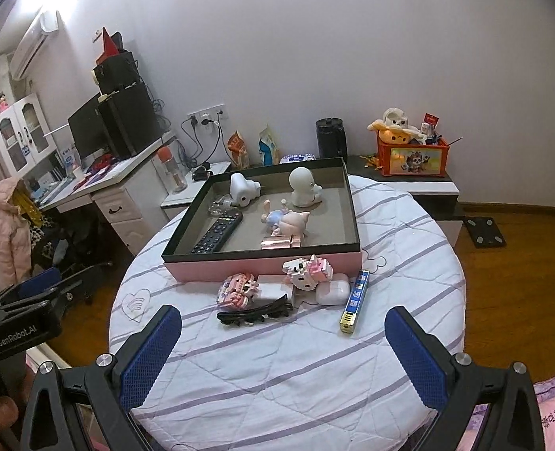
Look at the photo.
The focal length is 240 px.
Identify the one closer to the camera: the hair clip seen at 254,313 or the round quilted table seen at 286,364.
[A] the hair clip [B] the round quilted table
[B]
How far is the point at 300,203 from where the picture was taken?
[A] 93 cm [B] 43 cm [C] 205 cm [D] 449 cm
[B]
camera to the point at 106,104 distance pls
[A] 62 cm [B] 88 cm
[B]
